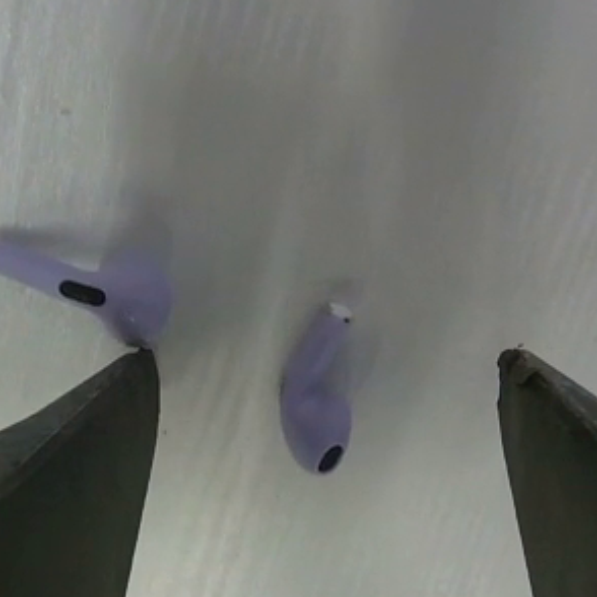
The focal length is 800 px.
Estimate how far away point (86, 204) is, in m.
0.137
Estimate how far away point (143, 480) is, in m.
0.138
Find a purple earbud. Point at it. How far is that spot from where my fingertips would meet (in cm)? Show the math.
Where the fingertips would meet: at (327, 366), depth ≈ 14.9 cm
Purple earbud: at (311, 401), depth ≈ 15.3 cm
Forward = object depth − fingertip depth = 15.3 − 14.9 = 0.4 cm
Right of the fingertips ≈ -0.3 cm
Down from the fingertips ≈ 0.7 cm
Straight-line distance = √(forward² + right² + down²) = √(0.4² + (-0.3)² + 0.7²) = 0.9 cm
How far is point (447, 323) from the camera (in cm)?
15.8
